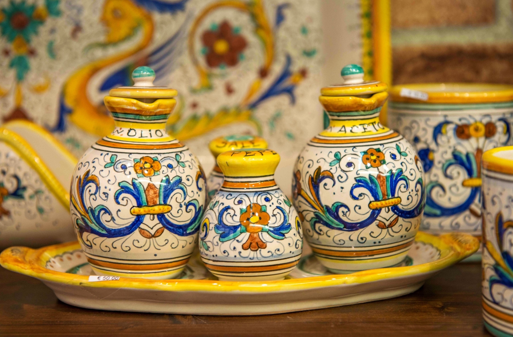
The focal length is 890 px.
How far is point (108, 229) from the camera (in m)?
0.618
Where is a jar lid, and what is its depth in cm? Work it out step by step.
Pixel: (143, 87)
Edges: (111, 89), (177, 92)
Span in pixels = sqrt((177 - 111)^2 + (92 - 89)^2) = 66 px
True span: about 4.7 cm
Distance = focal length * true span / span in pixels = 890 * 4.7 / 66 = 63.4 cm
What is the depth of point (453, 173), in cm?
72.0
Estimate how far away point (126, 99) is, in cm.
62.7
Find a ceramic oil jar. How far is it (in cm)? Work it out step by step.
Pixel: (138, 188)
Edges: (135, 276), (141, 67)
Span in pixels = sqrt((141 - 135)^2 + (276 - 67)^2) = 209 px
True span: about 14.7 cm
Distance = focal length * true span / span in pixels = 890 * 14.7 / 209 = 62.6 cm
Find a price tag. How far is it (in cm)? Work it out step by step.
Pixel: (102, 278)
Edges: (89, 278), (119, 278)
Span in pixels = 119 - 89 = 30 px
True span: about 2.0 cm
Distance = focal length * true span / span in pixels = 890 * 2.0 / 30 = 59.3 cm
